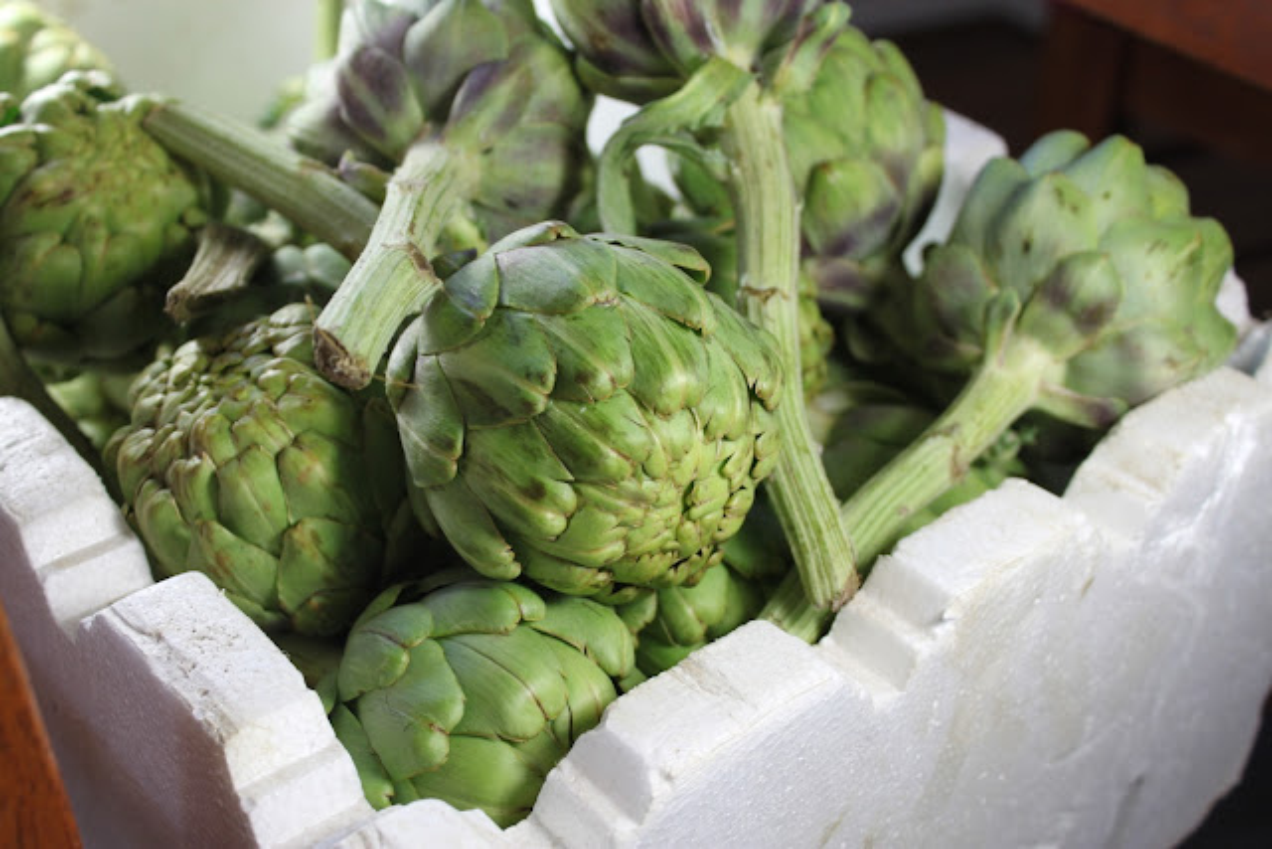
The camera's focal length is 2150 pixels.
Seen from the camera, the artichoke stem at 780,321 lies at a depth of 22.0 inches.
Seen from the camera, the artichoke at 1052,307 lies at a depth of 23.4 inches.
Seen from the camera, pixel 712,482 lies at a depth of 20.0 inches.
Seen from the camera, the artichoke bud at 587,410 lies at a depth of 19.5 inches.
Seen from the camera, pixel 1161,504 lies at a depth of 22.9 inches.
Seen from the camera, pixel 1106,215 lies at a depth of 23.7 inches.
